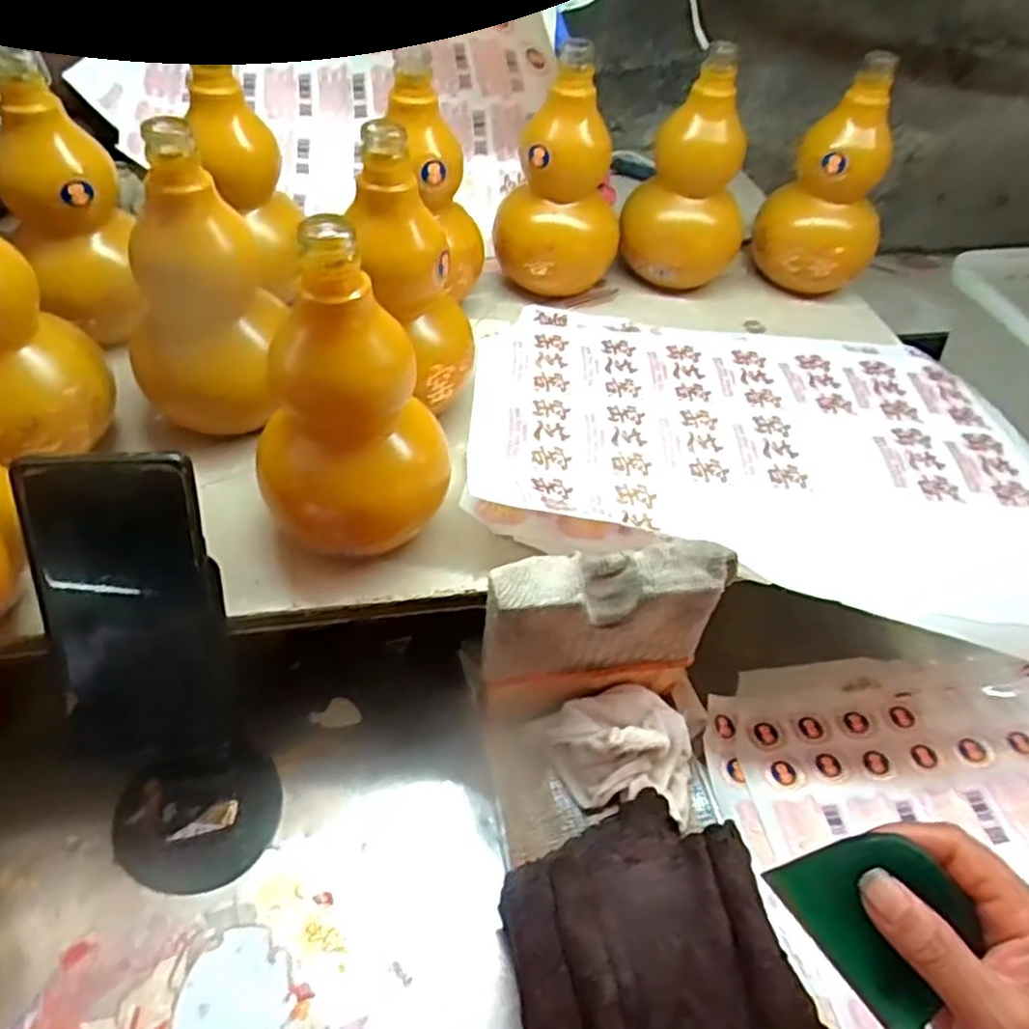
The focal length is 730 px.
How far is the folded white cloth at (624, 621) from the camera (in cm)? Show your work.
Edges: (486, 609), (731, 581)
Real size across the view ≈ 14.1 cm
Size in pixels = √((731 − 486)² + (609 − 581)²) = 247 px
Distance from the camera = focal length × real size ÷ size in pixels = 730 × 14.1 ÷ 247 = 41.7 cm
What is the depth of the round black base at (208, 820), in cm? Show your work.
Edges: (112, 820), (280, 820)
Real size across the view ≈ 9.9 cm
Size in pixels = 280 − 112 = 168 px
Distance from the camera = focal length × real size ÷ size in pixels = 730 × 9.9 ÷ 168 = 43.0 cm
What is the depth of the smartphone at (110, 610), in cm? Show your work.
Edges: (100, 456), (165, 763)
Real size across the view ≈ 15.8 cm
Size in pixels = √((165 − 100)² + (763 − 456)²) = 314 px
Distance from the camera = focal length × real size ÷ size in pixels = 730 × 15.8 ÷ 314 = 36.7 cm
